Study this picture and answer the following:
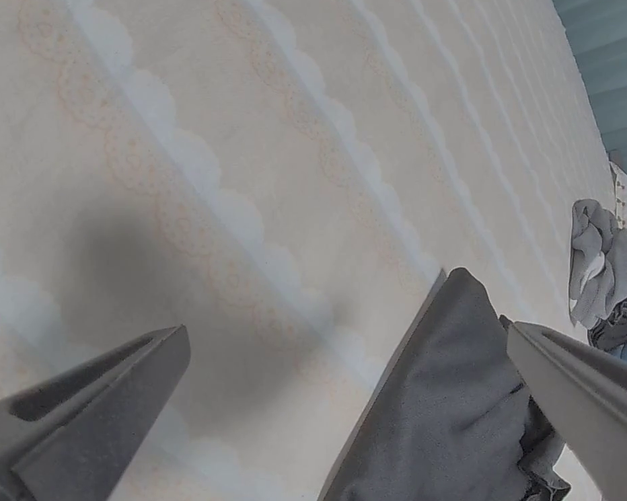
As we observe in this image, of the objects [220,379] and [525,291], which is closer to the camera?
[220,379]

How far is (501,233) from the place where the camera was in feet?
0.970

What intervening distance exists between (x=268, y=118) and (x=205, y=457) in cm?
14.2

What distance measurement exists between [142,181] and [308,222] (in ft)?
0.244

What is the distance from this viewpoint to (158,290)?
12.1 centimetres

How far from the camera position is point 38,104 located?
91 mm

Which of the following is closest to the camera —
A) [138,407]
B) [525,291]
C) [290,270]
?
[138,407]

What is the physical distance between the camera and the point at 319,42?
0.537ft

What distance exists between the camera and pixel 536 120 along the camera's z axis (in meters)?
0.400

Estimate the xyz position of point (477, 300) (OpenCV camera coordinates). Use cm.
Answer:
(10.8, 3.7, 22.2)

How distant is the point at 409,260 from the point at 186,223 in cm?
13.3

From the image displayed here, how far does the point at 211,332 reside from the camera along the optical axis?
5.24 inches

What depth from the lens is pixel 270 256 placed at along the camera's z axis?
149 millimetres

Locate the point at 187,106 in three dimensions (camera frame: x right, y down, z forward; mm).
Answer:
(-50, -53, 124)

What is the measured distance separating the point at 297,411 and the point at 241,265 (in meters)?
0.072

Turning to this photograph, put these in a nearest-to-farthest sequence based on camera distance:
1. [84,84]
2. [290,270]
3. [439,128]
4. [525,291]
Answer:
[84,84], [290,270], [439,128], [525,291]

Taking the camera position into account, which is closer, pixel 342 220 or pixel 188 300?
pixel 188 300

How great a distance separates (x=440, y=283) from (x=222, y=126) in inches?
6.77

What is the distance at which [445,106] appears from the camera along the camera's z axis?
0.239m

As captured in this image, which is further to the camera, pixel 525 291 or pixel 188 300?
pixel 525 291

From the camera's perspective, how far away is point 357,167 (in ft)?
0.592

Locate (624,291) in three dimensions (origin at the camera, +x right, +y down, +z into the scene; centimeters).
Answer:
(47.6, 9.3, 42.8)

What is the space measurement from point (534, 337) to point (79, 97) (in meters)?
0.156
